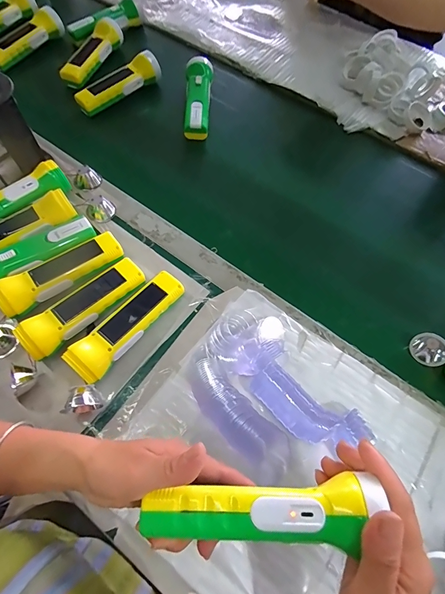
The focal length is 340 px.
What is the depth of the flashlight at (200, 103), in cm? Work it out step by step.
Edge pixels: (200, 56), (197, 140)
Real span ≈ 16.0 cm
Span in pixels = √((200 − 197)² + (140 − 56)²) = 84 px
Depth = focal length × real span / span in pixels = 340 × 16.0 / 84 = 64.8 cm
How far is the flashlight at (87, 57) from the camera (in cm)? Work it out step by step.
Edge pixels: (117, 24), (64, 82)
Real span ≈ 16.2 cm
Span in pixels = √((117 − 64)² + (82 − 24)²) = 79 px
Depth = focal length × real span / span in pixels = 340 × 16.2 / 79 = 69.7 cm
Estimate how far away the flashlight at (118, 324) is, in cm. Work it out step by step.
Edge pixels: (75, 372), (172, 275)
Real span ≈ 17.2 cm
Span in pixels = √((172 − 75)² + (372 − 275)²) = 137 px
Depth = focal length × real span / span in pixels = 340 × 17.2 / 137 = 42.7 cm
